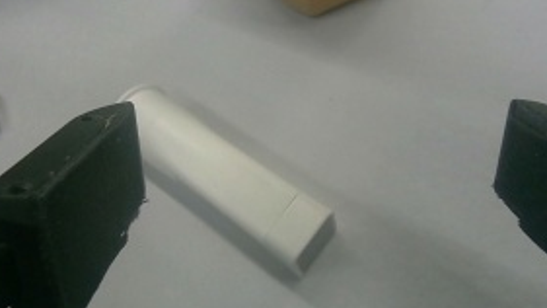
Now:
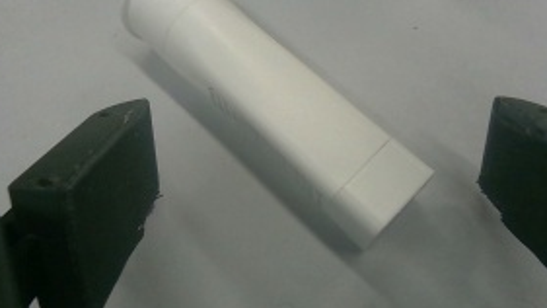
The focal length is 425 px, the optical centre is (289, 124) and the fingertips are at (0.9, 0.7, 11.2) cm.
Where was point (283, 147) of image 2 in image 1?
[227, 212]
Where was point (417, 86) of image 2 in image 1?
[335, 145]
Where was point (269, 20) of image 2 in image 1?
[222, 113]
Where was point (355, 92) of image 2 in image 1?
[288, 158]
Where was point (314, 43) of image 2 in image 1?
[256, 126]
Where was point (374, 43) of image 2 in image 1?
[301, 117]
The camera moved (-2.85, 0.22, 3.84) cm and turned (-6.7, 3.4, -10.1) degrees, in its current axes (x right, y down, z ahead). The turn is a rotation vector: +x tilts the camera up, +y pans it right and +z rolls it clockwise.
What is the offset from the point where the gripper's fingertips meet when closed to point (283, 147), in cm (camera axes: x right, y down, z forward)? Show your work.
Same point in image 1: (227, 212)
Lens distortion: small
With the camera's turn undone = (227, 212) rotated by (6.7, -3.4, 10.1) degrees = (192, 148)
Disparity in x = 192 − 283 = -91 px
Pixels from centre = 192 − 289 = -97 px
Depth = (focal length × move right − pixels from centre × move ahead) / disparity = (425 × (-2.85) − (-97) × 3.84) / (-91) = (-1211.25 − (-372.48)) / (-91) = -838.77 / (-91) = 9.2 cm
Right of the camera = (x − centre x) × depth / focal length = (283 − 289) × 9.2 / 425 = -0.1 cm
Down from the camera = (y − centre y) × depth / focal length = (147 − 124) × 9.2 / 425 = 0.5 cm
Offset = (right, down, depth) − fingertips = (-0.1, 0.5, 9.2) − (0.9, 0.7, 11.2) = (-1.0, -0.2, -2.0) cm
If I closed now, would that point be between the fingertips? yes
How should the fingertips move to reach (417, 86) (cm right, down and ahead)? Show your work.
Same point in image 1: (335, 145)
Lens distortion: small
With the camera's turn undone = (335, 145) rotated by (6.7, -3.4, 10.1) degrees = (310, 101)
Disparity in x = 310 − 417 = -107 px
Pixels from centre = 310 − 289 = 21 px
Depth = (focal length × move right − pixels from centre × move ahead) / disparity = (425 × (-2.85) − 21 × 3.84) / (-107) = (-1211.25 − 80.64) / (-107) = -1291.89 / (-107) = 12.1 cm
Right of the camera = (x − centre x) × depth / focal length = (417 − 289) × 12.1 / 425 = 3.6 cm
Down from the camera = (y − centre y) × depth / focal length = (86 − 124) × 12.1 / 425 = -1.1 cm
Offset = (right, down, depth) − fingertips = (3.6, -1.1, 12.1) − (0.9, 0.7, 11.2) = (2.7, -1.8, 0.9) cm
If I closed now, would that point be between the fingertips? maybe
